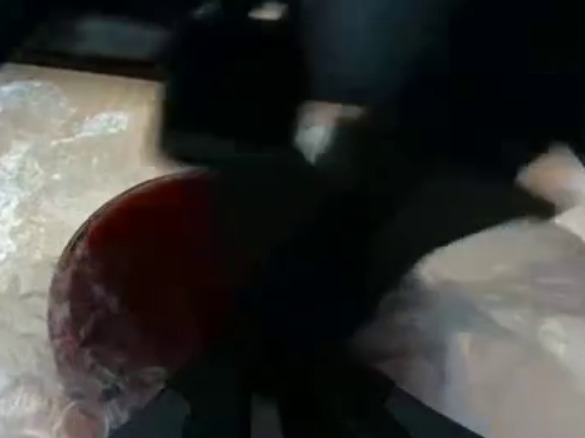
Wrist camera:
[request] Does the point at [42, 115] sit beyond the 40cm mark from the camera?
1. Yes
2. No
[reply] 2. No
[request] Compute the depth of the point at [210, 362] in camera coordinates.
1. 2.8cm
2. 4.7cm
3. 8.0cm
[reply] 3. 8.0cm
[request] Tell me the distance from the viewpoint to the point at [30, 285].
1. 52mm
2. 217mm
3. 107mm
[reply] 2. 217mm
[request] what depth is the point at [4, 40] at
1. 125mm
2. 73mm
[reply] 2. 73mm
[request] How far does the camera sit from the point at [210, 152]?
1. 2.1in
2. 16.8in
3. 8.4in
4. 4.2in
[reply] 4. 4.2in
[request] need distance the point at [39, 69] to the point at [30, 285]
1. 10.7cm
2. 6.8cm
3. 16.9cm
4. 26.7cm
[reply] 3. 16.9cm
